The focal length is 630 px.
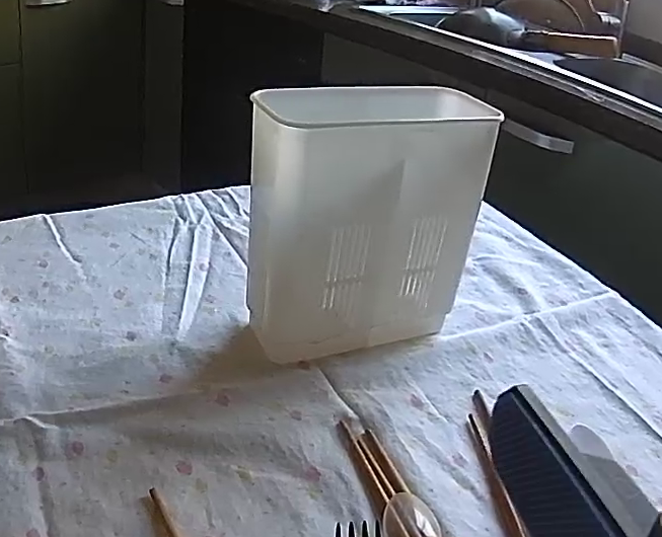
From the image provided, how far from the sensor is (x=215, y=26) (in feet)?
4.79

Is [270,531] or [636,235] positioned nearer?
[270,531]

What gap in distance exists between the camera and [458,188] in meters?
0.37

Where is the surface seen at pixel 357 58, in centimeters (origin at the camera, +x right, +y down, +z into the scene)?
(5.5, -38.0, 109.6)

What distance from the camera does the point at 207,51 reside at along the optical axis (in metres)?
1.52

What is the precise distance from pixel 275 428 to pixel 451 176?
174 mm

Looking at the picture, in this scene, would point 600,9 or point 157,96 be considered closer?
point 600,9

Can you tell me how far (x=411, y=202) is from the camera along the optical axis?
356 millimetres

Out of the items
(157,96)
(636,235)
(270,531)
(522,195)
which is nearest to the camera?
(270,531)

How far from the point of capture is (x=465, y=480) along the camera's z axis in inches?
12.77

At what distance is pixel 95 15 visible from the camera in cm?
167.3

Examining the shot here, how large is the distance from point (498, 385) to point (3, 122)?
5.711 feet

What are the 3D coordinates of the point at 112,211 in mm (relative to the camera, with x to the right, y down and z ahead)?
(-192, -50, 526)

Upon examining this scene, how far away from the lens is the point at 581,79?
83.1cm

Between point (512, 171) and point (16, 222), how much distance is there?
686mm

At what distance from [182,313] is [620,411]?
0.31 m

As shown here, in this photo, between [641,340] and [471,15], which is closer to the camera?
[641,340]

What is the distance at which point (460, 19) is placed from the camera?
3.727 ft

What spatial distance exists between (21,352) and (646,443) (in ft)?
1.32

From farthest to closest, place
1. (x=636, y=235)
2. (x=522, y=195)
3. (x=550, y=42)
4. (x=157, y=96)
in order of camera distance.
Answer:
(x=157, y=96), (x=550, y=42), (x=522, y=195), (x=636, y=235)

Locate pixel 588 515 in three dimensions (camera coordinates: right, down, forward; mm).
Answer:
(39, 36, 82)

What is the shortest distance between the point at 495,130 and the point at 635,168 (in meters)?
0.48

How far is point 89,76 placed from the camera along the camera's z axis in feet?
5.78
